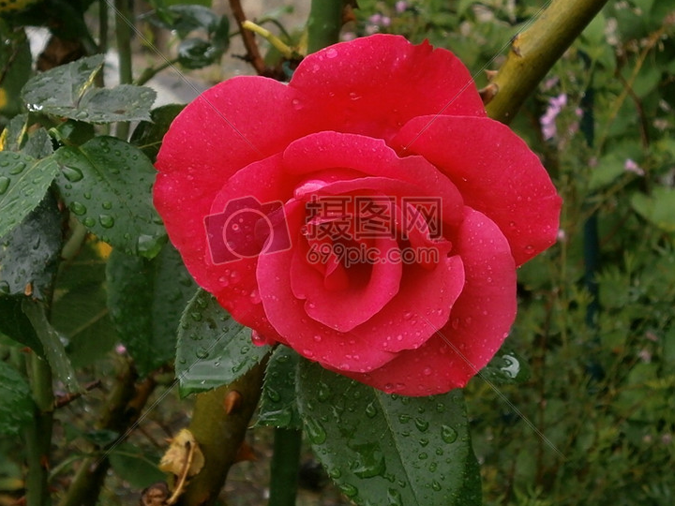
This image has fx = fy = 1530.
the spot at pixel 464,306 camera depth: 33.6 centimeters
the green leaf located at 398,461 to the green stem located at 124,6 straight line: 24.0 centimeters
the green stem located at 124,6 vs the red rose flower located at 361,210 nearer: the red rose flower
